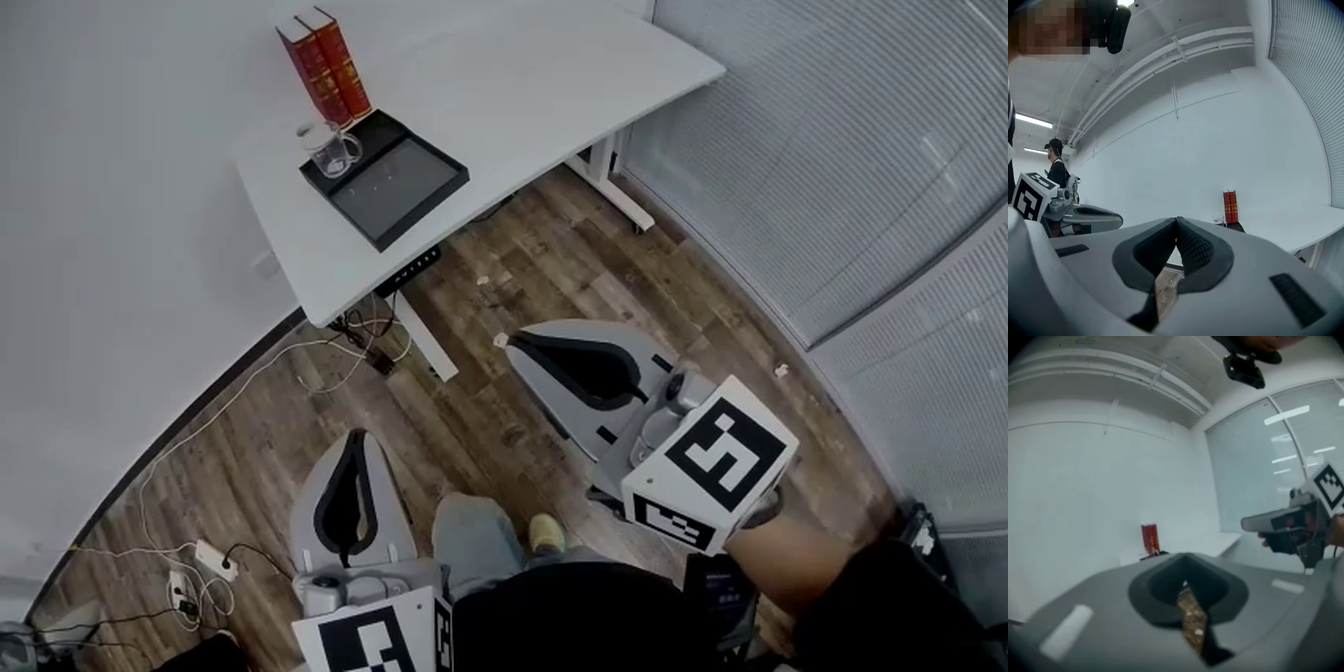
Question: what is distance of the spot at pixel (1242, 495) to the camera
Answer: Approx. 101.3 centimetres

Question: Depth reading at the books at pixel (1149, 538)?
Answer: Approx. 81.9 centimetres

Question: Give me the difference in range between the spot at pixel (1178, 454) and the spot at pixel (1156, 497), the first being farther.
Answer: Approx. 26.7 centimetres

Question: How far is the spot at pixel (1100, 522) from where the picture was taken?
Answer: Approx. 74.4 centimetres

Question: Which is at a greater distance from the camera, the spot at pixel (1243, 486) or the spot at pixel (1193, 455)?
Answer: The spot at pixel (1193, 455)

Question: Less than 70 centimetres from the camera: is that where the spot at pixel (1138, 448) is? (Y/N)
Answer: N

